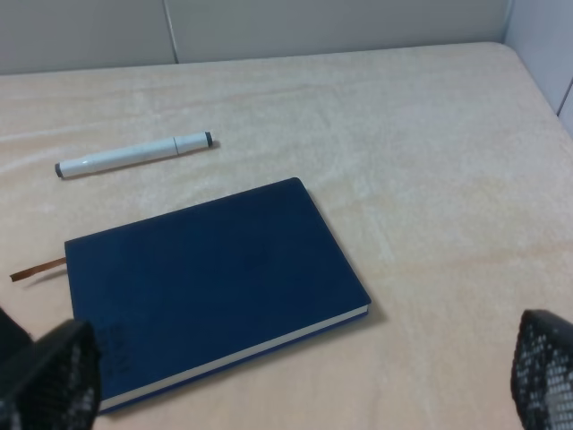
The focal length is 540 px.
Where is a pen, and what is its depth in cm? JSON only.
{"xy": [135, 154], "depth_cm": 52.4}
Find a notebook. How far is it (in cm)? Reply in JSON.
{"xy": [214, 287], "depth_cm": 41.7}
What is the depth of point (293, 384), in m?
0.383
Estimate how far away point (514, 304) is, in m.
0.423
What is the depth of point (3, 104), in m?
0.598
